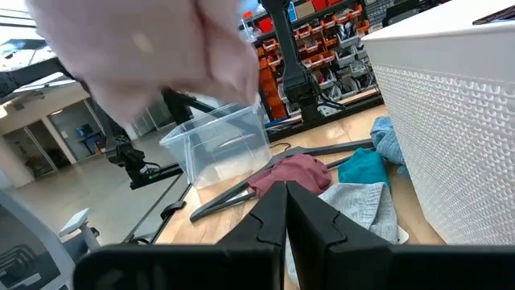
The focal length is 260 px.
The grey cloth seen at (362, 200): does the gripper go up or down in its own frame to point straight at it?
down
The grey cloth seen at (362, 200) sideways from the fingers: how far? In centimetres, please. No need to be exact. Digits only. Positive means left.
-13
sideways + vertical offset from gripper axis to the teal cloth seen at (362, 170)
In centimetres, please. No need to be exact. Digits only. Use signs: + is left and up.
[-15, -12]
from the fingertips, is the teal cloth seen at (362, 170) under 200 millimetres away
No
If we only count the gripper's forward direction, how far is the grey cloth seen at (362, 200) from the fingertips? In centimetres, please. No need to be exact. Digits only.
20
